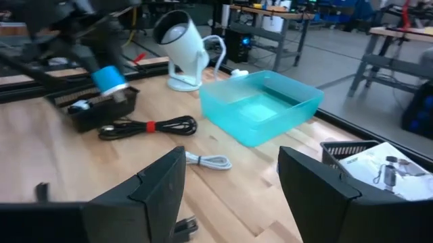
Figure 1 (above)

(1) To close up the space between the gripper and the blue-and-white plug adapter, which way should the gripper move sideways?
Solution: left
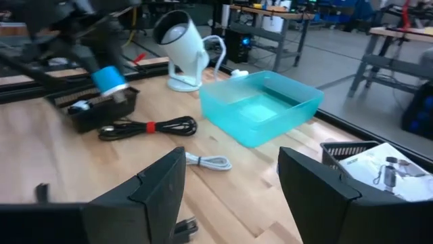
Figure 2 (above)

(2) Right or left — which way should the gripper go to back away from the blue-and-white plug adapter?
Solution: right
